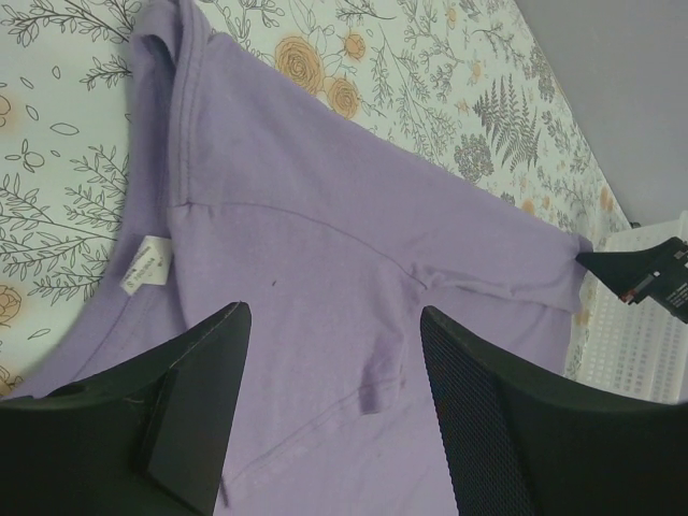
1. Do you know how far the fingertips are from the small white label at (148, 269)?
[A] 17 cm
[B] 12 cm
[B]
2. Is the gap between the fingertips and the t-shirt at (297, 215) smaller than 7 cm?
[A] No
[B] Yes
[A]
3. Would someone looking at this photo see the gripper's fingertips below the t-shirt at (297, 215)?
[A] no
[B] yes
[B]
